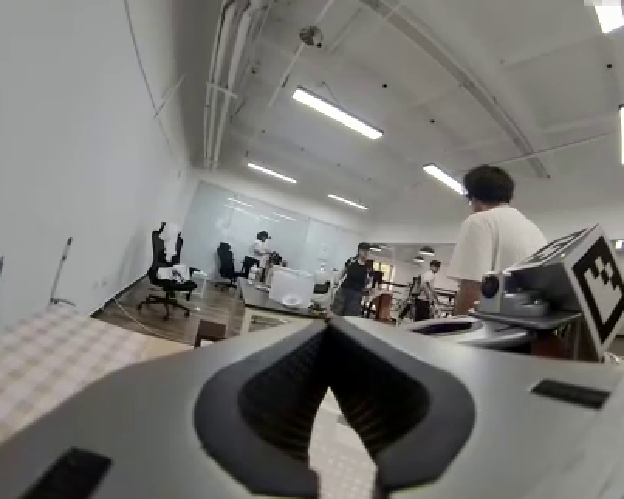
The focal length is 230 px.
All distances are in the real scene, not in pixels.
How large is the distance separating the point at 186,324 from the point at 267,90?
3717mm

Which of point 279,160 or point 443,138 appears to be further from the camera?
point 279,160

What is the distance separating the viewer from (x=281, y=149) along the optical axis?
5185 mm

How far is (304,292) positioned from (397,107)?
292.8cm

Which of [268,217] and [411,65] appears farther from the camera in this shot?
[268,217]

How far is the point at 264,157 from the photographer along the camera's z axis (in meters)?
5.136

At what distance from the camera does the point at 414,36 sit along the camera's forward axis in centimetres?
164.2

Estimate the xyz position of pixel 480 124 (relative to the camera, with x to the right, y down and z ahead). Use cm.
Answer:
(253.9, -176.8, 266.5)

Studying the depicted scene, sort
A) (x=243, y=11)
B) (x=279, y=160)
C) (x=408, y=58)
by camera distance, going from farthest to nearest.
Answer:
(x=279, y=160) → (x=408, y=58) → (x=243, y=11)

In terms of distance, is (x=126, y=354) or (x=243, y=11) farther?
(x=243, y=11)

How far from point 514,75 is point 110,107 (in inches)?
152.02

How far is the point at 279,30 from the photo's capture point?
2030 millimetres

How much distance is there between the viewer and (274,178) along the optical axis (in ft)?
17.160

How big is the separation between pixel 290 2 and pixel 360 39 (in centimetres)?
89.2

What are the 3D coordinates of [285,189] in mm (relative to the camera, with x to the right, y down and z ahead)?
(-621, -1383, 5289)

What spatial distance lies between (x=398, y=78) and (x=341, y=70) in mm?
776

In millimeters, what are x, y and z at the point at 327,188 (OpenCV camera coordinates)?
(379, -1487, 5520)

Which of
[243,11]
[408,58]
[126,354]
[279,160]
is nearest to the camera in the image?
[126,354]

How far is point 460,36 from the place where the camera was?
4.768 ft

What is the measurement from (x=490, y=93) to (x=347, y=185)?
12.597 ft

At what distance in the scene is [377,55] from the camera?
6.892ft

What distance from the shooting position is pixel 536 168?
2997 mm

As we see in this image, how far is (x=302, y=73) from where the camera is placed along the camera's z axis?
2.720 meters
